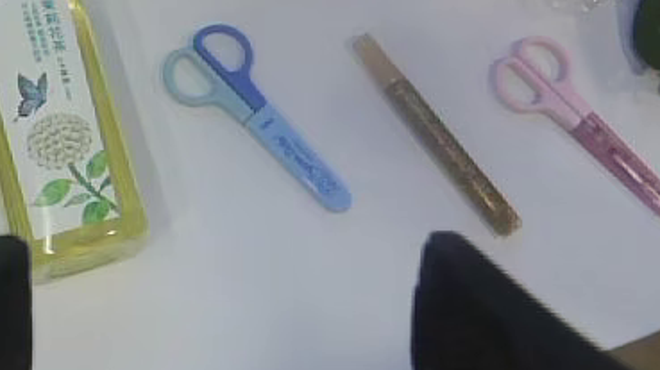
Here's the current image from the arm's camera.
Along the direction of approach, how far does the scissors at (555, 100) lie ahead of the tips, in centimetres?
approximately 35.5 cm
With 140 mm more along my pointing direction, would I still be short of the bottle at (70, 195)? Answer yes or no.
yes
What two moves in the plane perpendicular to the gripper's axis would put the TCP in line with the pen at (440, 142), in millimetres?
119 mm right, 134 mm down
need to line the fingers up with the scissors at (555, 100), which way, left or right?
right
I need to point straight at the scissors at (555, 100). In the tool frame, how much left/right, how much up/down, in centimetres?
19.0 cm right, 12.5 cm down
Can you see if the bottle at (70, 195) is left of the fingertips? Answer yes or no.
yes
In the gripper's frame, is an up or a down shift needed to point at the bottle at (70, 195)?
down
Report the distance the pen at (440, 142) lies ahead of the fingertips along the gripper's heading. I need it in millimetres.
approximately 322 mm
